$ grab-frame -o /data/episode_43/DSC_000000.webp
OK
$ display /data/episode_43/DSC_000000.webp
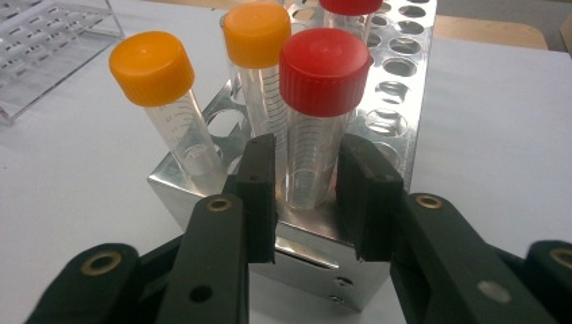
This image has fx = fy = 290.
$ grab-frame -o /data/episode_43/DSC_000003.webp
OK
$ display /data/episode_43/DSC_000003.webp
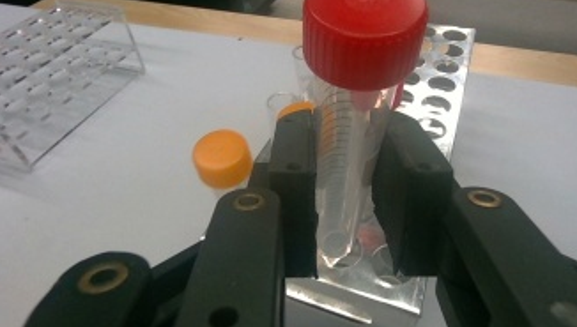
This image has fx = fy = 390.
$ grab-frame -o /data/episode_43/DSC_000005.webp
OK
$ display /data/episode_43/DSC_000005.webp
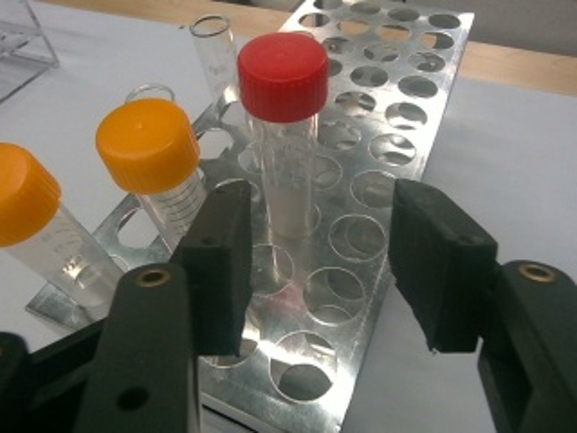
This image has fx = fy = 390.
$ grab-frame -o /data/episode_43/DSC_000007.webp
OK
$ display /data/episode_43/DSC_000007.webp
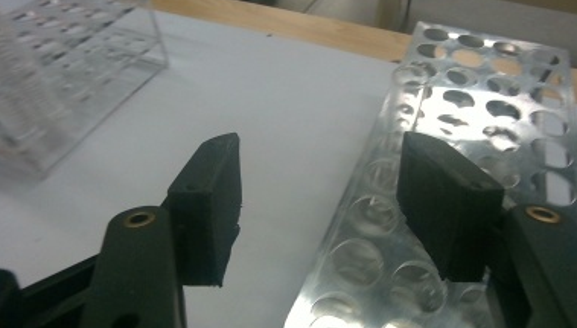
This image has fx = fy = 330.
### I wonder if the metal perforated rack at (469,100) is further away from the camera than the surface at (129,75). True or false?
False.

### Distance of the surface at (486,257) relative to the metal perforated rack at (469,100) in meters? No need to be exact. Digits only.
0.14

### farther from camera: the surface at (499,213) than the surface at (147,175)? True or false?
False.

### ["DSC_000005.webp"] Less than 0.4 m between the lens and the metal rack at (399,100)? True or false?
True.

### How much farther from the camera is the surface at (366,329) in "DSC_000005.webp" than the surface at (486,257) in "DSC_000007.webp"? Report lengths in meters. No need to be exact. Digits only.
0.04

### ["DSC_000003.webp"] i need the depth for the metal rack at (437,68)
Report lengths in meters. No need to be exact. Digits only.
0.26

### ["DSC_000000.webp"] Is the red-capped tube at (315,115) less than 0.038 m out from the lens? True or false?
False.

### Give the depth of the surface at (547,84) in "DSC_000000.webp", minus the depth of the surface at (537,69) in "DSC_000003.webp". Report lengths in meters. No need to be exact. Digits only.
-0.14

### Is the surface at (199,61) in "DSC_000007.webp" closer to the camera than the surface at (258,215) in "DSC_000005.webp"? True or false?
False.

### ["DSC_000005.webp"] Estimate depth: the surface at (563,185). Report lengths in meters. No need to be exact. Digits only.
0.24

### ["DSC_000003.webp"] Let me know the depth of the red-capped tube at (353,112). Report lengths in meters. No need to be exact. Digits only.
0.07

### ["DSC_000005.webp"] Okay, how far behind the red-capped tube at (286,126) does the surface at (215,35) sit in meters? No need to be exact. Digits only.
0.05

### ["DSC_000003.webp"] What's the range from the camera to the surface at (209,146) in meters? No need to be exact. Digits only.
0.15

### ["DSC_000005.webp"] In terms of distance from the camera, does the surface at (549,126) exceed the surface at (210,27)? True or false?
True.

